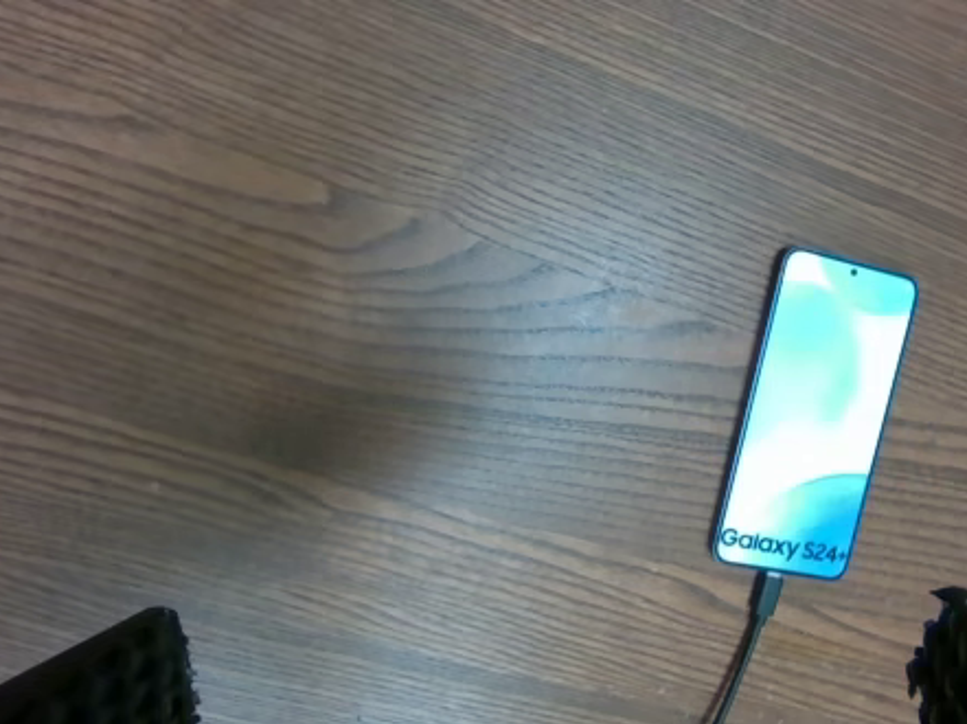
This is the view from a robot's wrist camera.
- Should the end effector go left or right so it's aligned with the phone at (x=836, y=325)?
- Right
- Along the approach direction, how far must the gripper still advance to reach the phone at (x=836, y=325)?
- 250mm
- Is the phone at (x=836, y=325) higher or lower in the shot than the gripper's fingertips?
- Higher
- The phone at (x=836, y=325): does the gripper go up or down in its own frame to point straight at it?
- Down
